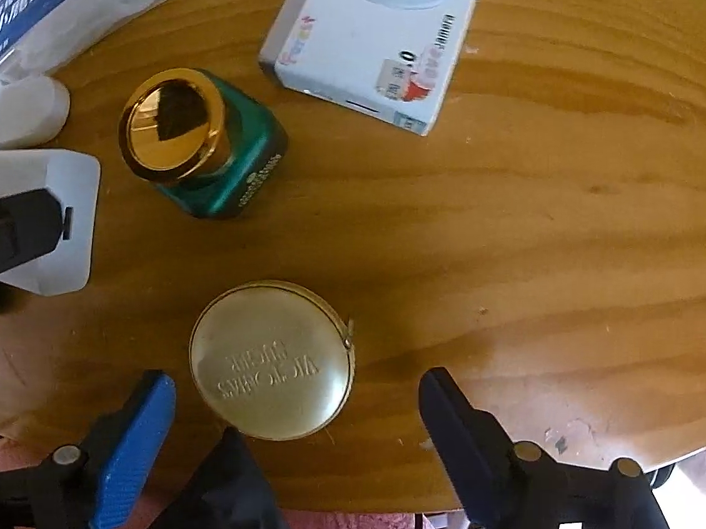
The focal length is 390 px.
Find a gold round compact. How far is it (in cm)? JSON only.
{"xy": [269, 350], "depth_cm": 11.2}
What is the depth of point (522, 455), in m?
0.07
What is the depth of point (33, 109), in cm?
12.4
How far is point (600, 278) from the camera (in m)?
0.11
